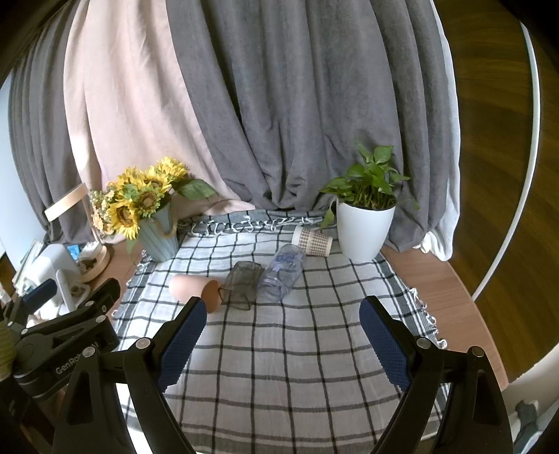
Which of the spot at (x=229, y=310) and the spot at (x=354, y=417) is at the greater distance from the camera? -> The spot at (x=229, y=310).
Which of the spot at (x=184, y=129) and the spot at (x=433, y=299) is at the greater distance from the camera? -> The spot at (x=184, y=129).
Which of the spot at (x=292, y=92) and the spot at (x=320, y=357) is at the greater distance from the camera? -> The spot at (x=292, y=92).
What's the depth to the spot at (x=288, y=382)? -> 288 mm.
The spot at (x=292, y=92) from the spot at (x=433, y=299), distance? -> 559 mm.
